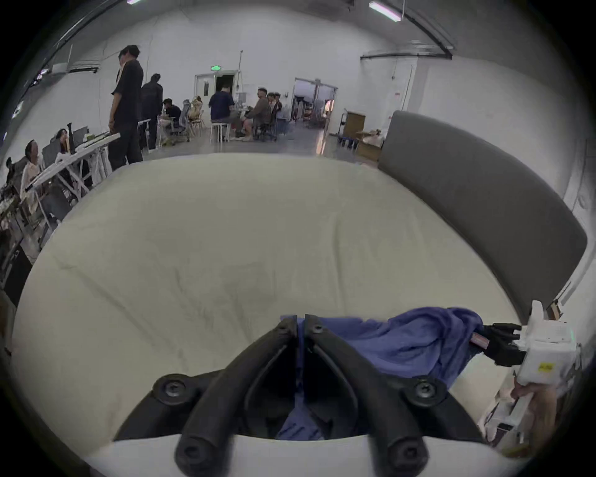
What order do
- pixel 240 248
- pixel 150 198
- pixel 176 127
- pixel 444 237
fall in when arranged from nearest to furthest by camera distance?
pixel 240 248 < pixel 150 198 < pixel 444 237 < pixel 176 127

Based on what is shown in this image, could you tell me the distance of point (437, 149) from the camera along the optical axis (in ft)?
2.35

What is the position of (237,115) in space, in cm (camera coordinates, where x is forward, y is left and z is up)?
(304.3, 130.4, 263.9)

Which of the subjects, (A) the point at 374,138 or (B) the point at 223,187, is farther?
(A) the point at 374,138

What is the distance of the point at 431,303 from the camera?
34.3 centimetres

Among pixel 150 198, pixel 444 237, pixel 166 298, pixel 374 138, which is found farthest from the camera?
pixel 374 138

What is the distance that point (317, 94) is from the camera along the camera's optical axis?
5.16m

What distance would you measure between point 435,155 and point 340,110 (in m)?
6.90

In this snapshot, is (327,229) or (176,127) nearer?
(327,229)

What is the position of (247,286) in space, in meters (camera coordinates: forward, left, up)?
(0.324, 0.098, -0.091)

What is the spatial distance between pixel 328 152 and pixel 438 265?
13.317 ft

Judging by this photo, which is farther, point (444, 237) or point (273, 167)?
point (273, 167)

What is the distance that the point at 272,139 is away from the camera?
3.79m

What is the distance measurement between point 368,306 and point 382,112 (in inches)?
341.74

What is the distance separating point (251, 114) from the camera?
3075 mm

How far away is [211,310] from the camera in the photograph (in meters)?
0.27

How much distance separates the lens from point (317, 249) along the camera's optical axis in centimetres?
43.3

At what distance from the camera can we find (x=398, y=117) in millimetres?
941

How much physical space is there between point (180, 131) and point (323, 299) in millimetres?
4698

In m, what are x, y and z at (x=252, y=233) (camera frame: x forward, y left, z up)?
(0.440, 0.117, 0.013)

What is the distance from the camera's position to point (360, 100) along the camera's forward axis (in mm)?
5489

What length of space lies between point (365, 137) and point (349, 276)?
15.789 ft

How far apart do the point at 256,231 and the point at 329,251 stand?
19.4cm
